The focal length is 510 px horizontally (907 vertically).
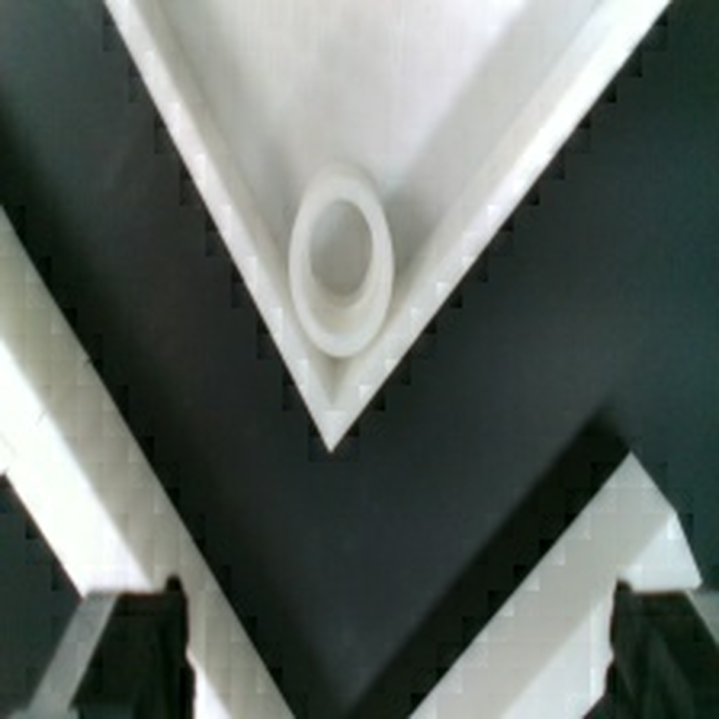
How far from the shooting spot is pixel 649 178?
18.6cm

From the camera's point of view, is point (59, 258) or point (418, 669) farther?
point (418, 669)

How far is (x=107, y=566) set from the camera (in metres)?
0.175

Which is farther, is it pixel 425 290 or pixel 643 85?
pixel 643 85

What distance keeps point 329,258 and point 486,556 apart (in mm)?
95

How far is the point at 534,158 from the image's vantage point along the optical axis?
0.153m

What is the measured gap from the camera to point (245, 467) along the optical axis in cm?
20.0

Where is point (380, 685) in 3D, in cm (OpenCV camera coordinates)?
(0.7, 8.0, 21.9)

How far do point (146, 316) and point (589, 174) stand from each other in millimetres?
165

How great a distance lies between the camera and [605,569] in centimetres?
18.4

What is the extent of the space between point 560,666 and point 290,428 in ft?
0.365

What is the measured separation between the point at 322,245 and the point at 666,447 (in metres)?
0.145

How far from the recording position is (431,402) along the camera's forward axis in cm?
19.8

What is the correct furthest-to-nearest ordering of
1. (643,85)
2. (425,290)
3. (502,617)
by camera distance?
(502,617) → (643,85) → (425,290)

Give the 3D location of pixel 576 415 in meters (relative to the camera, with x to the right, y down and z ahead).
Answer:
(0.084, 0.014, 0.201)

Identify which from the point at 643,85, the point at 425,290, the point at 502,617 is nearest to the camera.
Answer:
the point at 425,290

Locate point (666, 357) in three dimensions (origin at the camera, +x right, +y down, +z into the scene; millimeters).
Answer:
(118, 1, 199)

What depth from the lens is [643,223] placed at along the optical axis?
189 mm

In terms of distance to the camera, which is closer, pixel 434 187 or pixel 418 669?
pixel 434 187

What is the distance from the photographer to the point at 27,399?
0.163 m

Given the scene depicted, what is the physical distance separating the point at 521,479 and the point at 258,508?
106 millimetres

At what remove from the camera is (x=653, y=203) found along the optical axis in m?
0.188

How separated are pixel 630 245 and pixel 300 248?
12.4 cm
